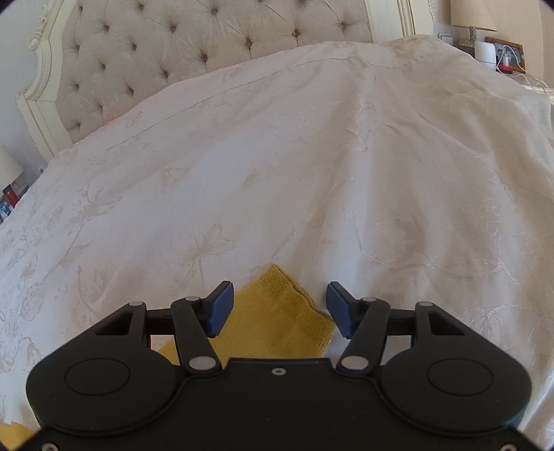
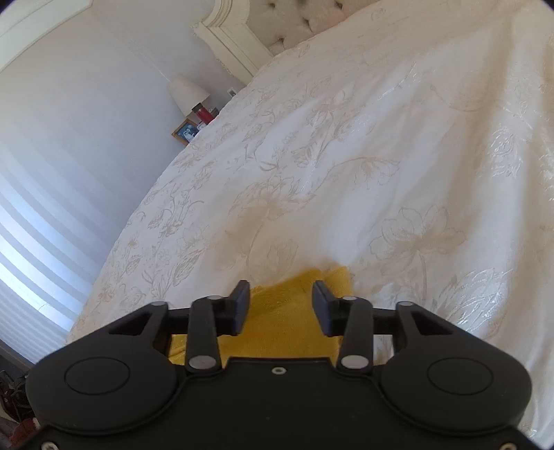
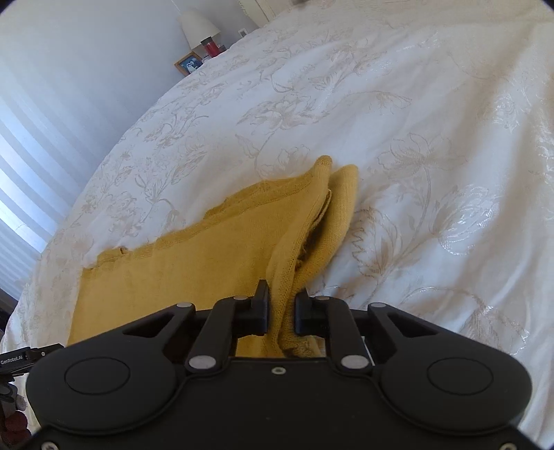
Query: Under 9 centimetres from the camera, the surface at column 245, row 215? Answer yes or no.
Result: no
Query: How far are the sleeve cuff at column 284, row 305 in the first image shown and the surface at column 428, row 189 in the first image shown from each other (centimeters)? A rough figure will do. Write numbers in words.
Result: fifteen centimetres
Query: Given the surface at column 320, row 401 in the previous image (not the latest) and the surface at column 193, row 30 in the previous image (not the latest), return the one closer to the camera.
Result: the surface at column 320, row 401 in the previous image (not the latest)
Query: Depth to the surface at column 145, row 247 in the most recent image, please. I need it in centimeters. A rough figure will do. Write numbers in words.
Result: twenty-nine centimetres
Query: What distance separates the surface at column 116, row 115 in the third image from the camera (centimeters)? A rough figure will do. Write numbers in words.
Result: one hundred nineteen centimetres
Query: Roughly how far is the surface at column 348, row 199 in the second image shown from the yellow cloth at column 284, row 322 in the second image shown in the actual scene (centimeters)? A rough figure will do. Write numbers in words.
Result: thirteen centimetres
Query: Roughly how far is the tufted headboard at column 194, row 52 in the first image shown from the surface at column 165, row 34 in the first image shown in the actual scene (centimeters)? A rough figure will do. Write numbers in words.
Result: fourteen centimetres
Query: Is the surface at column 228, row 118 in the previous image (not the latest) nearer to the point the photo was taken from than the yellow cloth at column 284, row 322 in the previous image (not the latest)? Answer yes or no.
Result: no
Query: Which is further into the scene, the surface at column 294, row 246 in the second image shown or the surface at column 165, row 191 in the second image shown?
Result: the surface at column 165, row 191 in the second image shown
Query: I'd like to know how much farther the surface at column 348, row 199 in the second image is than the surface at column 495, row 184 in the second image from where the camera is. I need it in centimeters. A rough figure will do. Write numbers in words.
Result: ten centimetres
